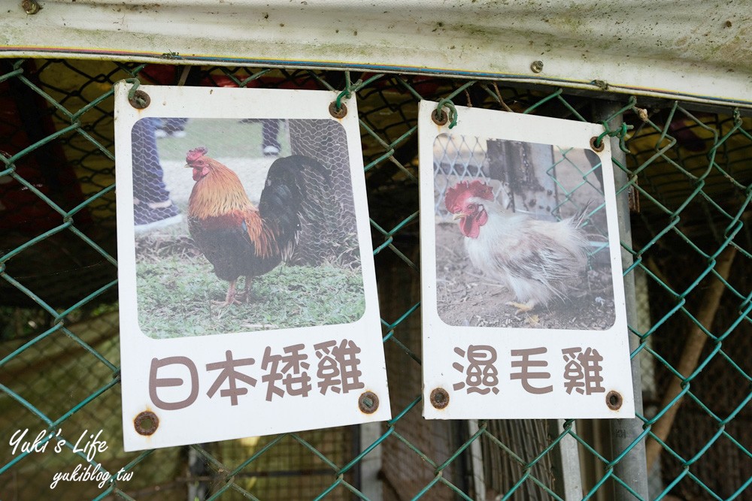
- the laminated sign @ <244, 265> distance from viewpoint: 0.657 m
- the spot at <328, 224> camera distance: 0.683 m
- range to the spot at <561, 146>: 0.767 m
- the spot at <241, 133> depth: 0.677 m
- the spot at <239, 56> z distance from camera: 0.684 m
